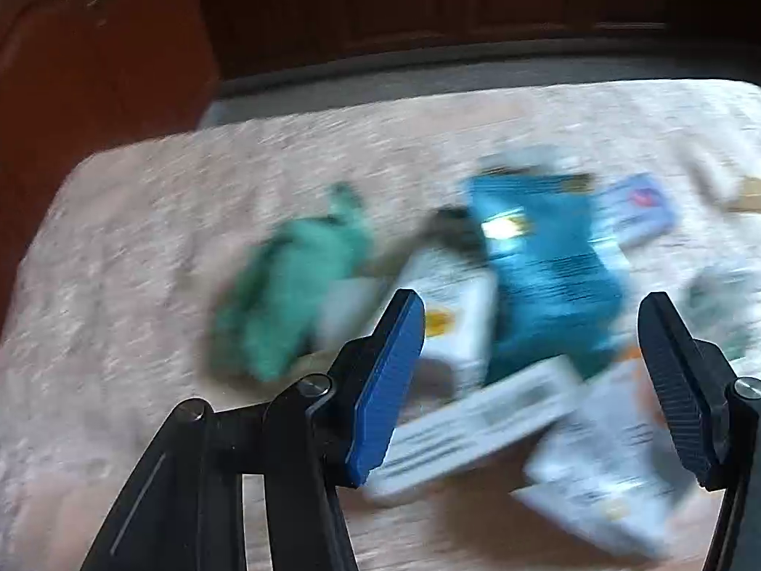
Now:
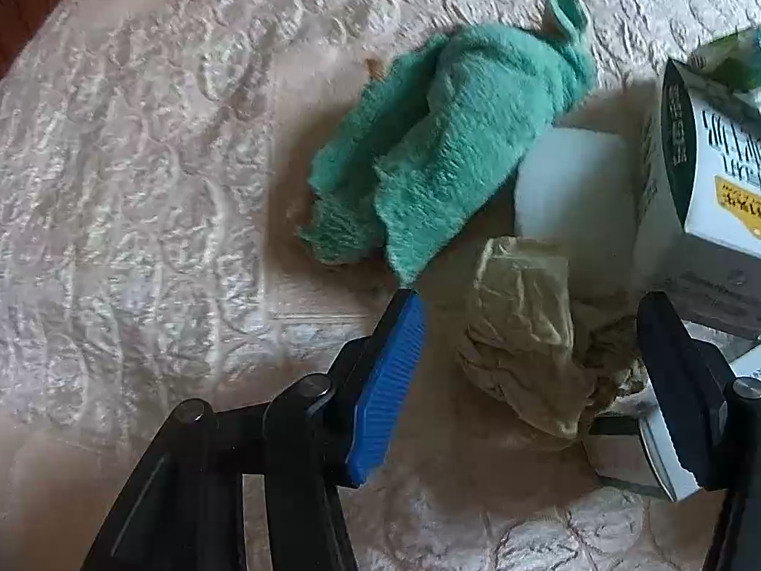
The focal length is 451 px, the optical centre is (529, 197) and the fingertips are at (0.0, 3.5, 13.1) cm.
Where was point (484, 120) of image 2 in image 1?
[289, 286]
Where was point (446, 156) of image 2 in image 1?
[273, 310]
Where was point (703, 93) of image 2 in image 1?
[446, 233]
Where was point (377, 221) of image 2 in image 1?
[248, 349]
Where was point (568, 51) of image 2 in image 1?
[342, 229]
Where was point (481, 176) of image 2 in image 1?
[294, 318]
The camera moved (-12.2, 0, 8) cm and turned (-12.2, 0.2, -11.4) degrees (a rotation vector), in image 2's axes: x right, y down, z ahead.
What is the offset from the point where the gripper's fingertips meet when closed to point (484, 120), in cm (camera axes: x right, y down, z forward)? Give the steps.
Match in image 1: (289, 286)
Lens distortion: too large to triangulate
Depth ≈ 14.4 cm
Right of the camera = (x - centre x) * depth / focal length = (484 - 529) * 14.4 / 451 = -1.4 cm
Down from the camera = (y - centre y) * depth / focal length = (120 - 197) * 14.4 / 451 = -2.5 cm
From the fingertips = (right, down, depth) - fingertips = (-1.4, -2.5, 14.4) - (0.0, 3.5, 13.1) = (-1.4, -6.0, 1.3) cm
Is that point where the fingertips would close? no
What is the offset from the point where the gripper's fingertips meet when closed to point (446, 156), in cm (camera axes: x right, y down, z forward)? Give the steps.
Match in image 1: (273, 310)
Lens distortion: too large to triangulate
Depth ≈ 13.9 cm
Right of the camera = (x - centre x) * depth / focal length = (446 - 529) * 13.9 / 451 = -2.6 cm
Down from the camera = (y - centre y) * depth / focal length = (156 - 197) * 13.9 / 451 = -1.3 cm
From the fingertips = (right, down, depth) - fingertips = (-2.6, -1.3, 13.9) - (0.0, 3.5, 13.1) = (-2.6, -4.8, 0.8) cm
Is that point where the fingertips would close? no
